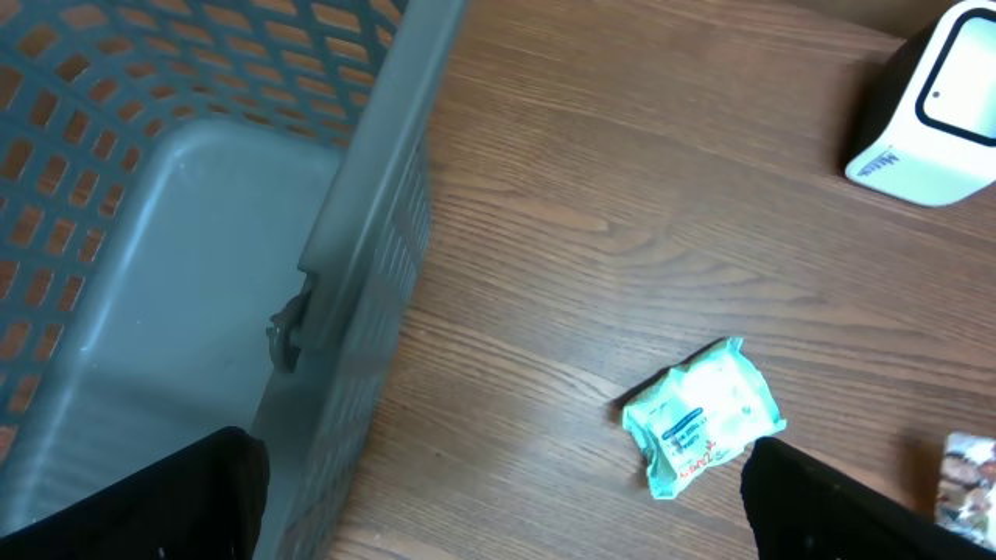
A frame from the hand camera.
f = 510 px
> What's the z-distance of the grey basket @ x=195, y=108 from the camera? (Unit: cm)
38.5
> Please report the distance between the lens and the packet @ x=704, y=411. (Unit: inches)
14.5
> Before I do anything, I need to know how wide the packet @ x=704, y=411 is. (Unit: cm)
10.3
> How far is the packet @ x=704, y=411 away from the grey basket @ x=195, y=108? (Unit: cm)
44.6
